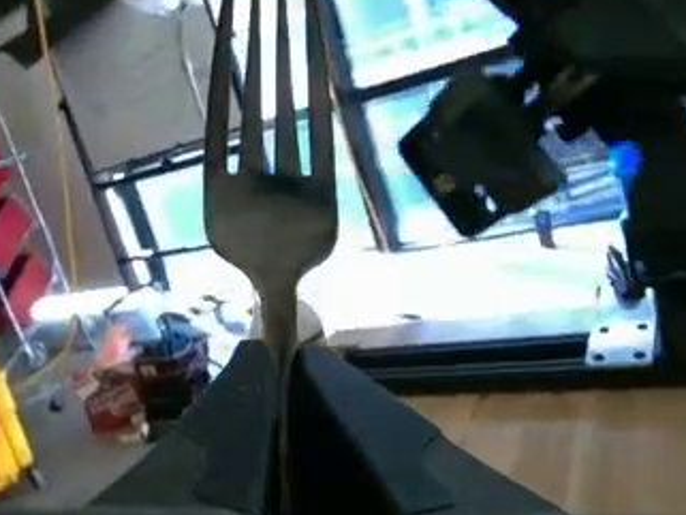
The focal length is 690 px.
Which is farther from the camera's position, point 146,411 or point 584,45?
point 146,411

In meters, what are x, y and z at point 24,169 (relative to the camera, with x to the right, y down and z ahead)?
(-1.757, -0.486, 3.583)

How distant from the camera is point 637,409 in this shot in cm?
58.6

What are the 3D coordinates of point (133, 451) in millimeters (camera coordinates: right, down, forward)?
(-748, 694, 2373)

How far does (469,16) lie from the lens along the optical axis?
9.915ft

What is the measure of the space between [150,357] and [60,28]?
1942 mm

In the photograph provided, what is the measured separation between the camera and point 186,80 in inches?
132.12

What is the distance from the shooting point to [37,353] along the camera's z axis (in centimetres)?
331.4

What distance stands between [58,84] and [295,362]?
385.5 cm

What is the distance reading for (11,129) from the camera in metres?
3.536

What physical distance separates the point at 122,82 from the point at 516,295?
7.083 ft

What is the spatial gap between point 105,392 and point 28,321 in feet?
3.741

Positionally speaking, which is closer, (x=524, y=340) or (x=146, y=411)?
(x=524, y=340)

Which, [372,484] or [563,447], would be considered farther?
[563,447]

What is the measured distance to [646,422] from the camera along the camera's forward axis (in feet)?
1.853

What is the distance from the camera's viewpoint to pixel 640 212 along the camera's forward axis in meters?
0.564

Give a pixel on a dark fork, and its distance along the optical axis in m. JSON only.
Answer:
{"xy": [272, 225], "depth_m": 0.113}

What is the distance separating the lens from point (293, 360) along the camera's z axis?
3.84 inches
